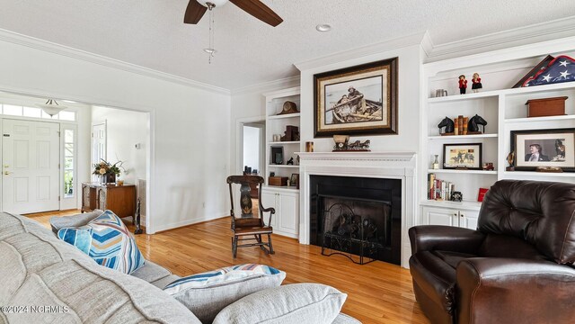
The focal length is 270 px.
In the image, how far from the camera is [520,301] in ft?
5.20

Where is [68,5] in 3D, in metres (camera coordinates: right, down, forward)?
(-2.02, -1.44, 2.53)

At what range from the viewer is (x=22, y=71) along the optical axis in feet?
10.6

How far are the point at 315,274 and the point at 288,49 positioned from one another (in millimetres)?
2727

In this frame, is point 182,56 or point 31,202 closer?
point 182,56

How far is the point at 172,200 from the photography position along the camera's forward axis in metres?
4.88

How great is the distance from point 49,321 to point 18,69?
3.90m

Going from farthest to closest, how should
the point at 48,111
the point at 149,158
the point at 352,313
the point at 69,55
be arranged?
the point at 48,111, the point at 149,158, the point at 69,55, the point at 352,313

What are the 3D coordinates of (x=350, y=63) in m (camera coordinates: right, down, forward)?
(0.84, -1.30, 3.64)

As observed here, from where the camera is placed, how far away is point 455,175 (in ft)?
11.3

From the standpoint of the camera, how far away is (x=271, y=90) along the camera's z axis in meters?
5.12

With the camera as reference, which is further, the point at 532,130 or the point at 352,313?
the point at 532,130

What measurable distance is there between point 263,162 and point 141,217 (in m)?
3.29

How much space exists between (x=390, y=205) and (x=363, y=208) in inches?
15.3

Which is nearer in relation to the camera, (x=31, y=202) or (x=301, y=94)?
(x=301, y=94)

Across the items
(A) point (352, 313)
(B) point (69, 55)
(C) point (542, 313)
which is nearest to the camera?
(C) point (542, 313)

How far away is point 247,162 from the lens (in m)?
9.05

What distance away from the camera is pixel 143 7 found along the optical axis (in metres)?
2.55

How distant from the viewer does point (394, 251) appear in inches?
129

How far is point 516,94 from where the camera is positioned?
3021mm

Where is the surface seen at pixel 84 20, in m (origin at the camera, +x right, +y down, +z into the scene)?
(-2.05, -1.43, 2.78)

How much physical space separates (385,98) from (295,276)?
7.69 feet

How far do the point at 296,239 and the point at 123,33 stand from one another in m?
3.48
